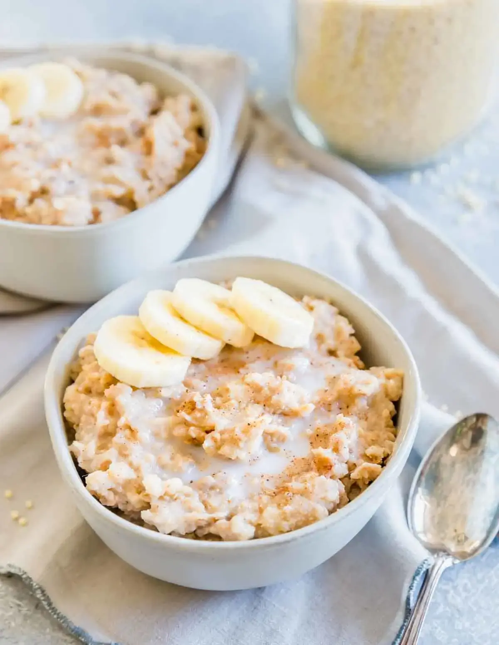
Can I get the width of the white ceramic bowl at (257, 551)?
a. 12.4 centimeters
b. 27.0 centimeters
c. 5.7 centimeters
a
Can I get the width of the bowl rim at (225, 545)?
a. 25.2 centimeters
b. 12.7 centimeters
b
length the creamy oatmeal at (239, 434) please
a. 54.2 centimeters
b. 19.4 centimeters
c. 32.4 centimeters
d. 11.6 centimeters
d
